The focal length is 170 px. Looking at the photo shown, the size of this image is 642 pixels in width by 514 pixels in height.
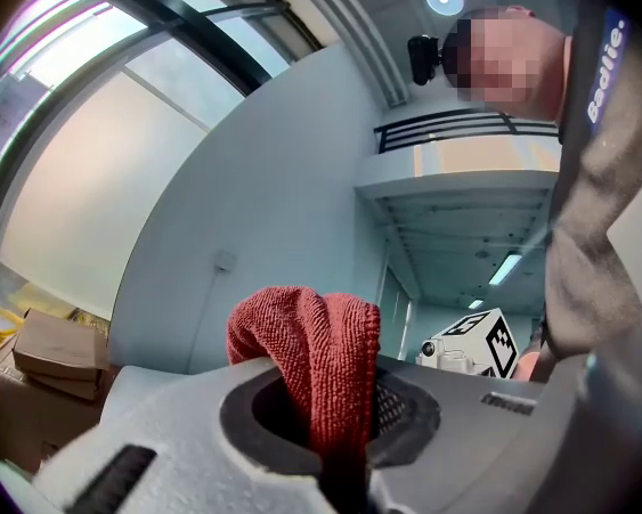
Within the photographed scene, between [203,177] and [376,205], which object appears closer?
[203,177]

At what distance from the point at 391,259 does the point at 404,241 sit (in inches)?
14.47

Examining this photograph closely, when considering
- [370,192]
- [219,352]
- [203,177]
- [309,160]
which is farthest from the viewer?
[370,192]

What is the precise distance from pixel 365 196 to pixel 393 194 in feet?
0.917

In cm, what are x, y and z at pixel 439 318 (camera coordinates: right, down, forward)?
(347.8, 178.2, 426.1)

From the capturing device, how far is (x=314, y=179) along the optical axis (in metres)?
1.148

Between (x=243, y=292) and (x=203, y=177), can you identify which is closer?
(x=203, y=177)

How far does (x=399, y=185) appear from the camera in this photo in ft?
4.445

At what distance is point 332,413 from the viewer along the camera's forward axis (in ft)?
0.190

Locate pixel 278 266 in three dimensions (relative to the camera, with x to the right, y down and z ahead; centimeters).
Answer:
(-23.8, 5.1, 95.3)

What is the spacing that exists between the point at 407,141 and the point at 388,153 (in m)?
0.476

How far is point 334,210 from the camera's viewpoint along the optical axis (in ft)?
4.408

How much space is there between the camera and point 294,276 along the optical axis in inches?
41.33

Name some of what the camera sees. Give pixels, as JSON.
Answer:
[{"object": "red-brown cloth", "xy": [307, 351]}]

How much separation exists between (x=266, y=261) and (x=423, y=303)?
207.83 inches

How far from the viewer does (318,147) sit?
1166 mm

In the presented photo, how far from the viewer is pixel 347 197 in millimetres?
1480

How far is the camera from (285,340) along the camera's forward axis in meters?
0.074
